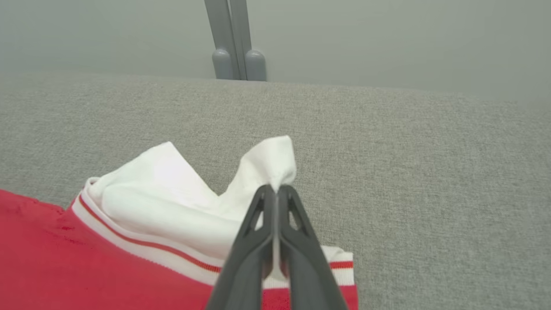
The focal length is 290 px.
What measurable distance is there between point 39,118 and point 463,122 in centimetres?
38.5

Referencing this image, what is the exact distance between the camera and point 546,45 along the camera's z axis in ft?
1.511

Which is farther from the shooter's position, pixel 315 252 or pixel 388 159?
pixel 388 159

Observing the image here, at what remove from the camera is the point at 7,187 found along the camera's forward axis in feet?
0.672

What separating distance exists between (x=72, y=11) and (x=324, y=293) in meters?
0.715

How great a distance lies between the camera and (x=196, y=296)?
0.148 m

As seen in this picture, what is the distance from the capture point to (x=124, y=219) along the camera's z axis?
0.145 meters

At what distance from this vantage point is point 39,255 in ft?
0.550

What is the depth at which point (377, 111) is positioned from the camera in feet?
0.871

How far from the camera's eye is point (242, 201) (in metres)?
0.134

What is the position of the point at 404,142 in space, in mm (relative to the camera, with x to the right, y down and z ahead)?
(103, -9, 232)

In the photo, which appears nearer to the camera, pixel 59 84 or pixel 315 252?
pixel 315 252

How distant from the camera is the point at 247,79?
60.3cm

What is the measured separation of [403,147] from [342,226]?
0.293 feet

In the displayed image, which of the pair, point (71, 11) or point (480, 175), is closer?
point (480, 175)

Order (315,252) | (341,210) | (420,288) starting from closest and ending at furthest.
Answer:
(315,252) → (420,288) → (341,210)

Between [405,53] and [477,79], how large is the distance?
5.53 inches

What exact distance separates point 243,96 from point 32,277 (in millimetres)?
213

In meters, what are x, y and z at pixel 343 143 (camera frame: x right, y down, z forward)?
(0.054, -0.008, 0.231)

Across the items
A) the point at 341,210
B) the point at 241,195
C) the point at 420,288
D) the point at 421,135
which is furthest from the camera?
the point at 421,135

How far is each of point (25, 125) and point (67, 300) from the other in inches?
7.40

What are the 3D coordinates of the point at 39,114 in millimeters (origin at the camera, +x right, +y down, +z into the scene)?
(-227, -40, 266)

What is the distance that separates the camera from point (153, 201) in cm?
14.4
